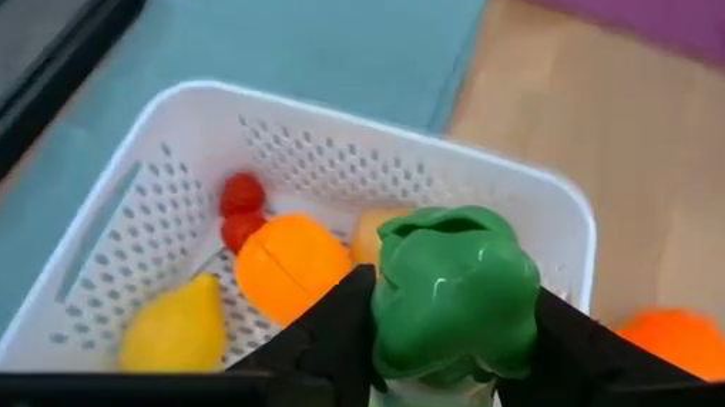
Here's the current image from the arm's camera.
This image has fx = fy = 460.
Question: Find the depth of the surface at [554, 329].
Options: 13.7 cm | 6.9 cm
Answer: 6.9 cm

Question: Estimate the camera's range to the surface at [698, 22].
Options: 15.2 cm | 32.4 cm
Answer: 32.4 cm

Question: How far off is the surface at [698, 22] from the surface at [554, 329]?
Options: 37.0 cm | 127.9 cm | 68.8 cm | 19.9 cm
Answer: 37.0 cm

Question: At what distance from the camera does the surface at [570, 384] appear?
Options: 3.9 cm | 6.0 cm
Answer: 6.0 cm

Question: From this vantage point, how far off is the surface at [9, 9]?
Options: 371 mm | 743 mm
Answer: 371 mm

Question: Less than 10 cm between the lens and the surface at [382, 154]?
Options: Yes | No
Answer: No

